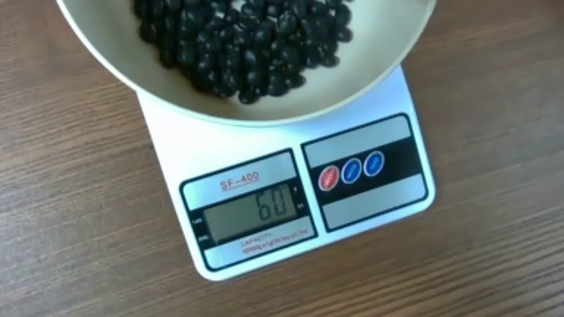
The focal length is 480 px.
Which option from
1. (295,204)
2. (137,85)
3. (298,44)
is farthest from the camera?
(295,204)

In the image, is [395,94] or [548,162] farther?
[548,162]

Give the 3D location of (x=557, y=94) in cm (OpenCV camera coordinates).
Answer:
(18.9, -4.4, 31.9)

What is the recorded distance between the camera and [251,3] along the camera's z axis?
0.25 m

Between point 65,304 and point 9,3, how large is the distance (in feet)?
0.59

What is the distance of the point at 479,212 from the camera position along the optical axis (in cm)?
30.9

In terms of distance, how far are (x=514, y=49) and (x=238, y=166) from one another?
20.3 centimetres

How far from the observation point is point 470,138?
31.2cm

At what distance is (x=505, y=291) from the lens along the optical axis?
308 millimetres

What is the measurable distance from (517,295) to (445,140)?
0.12 metres

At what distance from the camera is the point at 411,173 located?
0.29m

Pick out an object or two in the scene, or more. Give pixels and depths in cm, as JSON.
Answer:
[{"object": "white bowl", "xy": [398, 22], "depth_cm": 22.5}, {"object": "display", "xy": [259, 209], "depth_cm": 28.0}, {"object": "white scale", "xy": [306, 200], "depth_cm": 28.1}]

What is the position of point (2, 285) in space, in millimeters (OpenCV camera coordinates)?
(-164, 75, 282)

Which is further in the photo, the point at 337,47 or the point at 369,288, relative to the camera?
the point at 369,288

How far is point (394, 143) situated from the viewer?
0.29m

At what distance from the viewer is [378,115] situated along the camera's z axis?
0.28 meters

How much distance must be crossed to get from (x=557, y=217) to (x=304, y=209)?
0.583ft

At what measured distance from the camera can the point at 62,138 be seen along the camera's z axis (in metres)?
0.29
